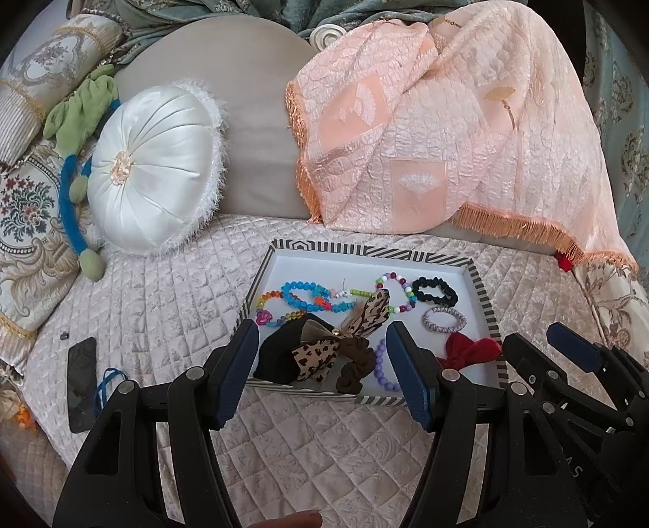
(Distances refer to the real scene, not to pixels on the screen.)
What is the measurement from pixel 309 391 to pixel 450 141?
1.422 ft

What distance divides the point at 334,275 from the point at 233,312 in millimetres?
159

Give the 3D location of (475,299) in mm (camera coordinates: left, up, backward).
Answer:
(-234, -50, -327)

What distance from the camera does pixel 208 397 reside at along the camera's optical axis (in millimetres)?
67

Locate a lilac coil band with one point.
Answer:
[444,319]

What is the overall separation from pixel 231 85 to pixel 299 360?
513 mm

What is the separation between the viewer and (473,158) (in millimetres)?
342

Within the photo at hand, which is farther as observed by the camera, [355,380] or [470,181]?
[470,181]

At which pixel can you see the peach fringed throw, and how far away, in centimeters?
(446,133), 35.4 centimeters

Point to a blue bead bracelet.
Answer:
(304,294)

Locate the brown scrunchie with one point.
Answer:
[355, 368]

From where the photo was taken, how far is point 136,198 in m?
0.363

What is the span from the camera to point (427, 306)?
335 millimetres

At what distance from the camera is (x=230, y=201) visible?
0.549 metres

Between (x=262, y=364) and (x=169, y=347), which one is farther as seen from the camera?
(x=169, y=347)

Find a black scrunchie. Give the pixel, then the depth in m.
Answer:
(436,290), 0.357 m

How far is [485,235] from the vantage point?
0.437 m

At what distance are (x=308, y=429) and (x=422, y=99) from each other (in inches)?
21.01

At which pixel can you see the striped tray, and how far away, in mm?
(481, 292), 316 mm

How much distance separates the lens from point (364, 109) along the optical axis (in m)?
0.358

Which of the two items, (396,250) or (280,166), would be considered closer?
(396,250)

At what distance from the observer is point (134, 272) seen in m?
0.391

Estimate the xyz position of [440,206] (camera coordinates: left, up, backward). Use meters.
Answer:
(-0.213, 0.106, -0.404)
